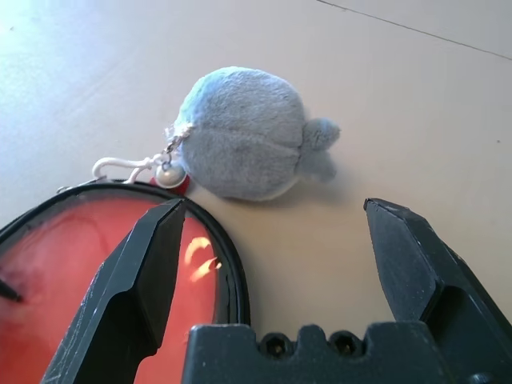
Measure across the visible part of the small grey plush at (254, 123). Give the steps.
Physical span ≈ 7.8 cm
Edge pixels: (247, 200), (260, 70)
Span in pixels = √((260 - 247)² + (200 - 70)²) = 131 px
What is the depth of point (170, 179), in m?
0.22
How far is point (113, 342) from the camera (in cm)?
6.4
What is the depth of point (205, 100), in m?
0.17
